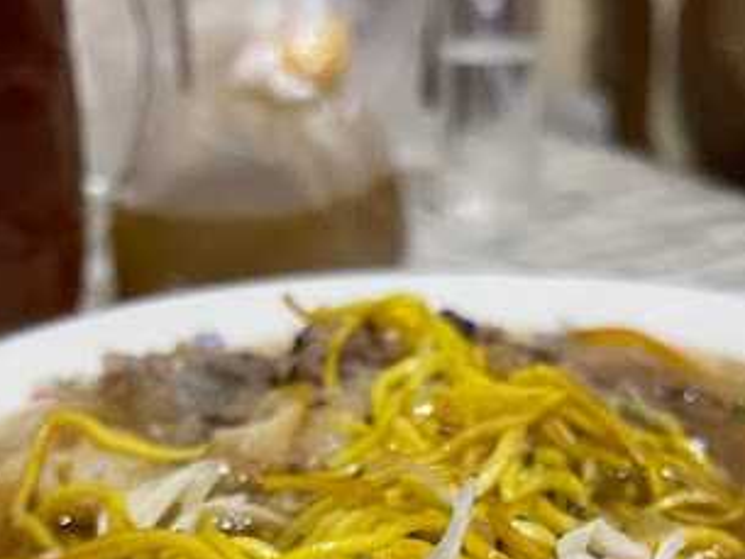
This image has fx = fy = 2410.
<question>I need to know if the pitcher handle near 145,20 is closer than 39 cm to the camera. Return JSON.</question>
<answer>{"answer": false}</answer>
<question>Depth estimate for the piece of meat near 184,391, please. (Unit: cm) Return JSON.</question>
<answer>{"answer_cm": 57.0}</answer>
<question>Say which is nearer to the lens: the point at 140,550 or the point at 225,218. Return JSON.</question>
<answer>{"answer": "point at 140,550"}</answer>
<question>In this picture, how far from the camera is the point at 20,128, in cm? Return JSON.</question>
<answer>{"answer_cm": 63.9}</answer>
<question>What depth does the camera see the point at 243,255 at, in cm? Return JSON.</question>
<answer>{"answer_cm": 68.0}</answer>
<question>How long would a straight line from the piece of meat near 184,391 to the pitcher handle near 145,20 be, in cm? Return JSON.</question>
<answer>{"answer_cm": 19.1}</answer>
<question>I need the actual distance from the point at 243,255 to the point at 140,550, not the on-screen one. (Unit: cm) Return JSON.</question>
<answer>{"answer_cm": 22.2}</answer>
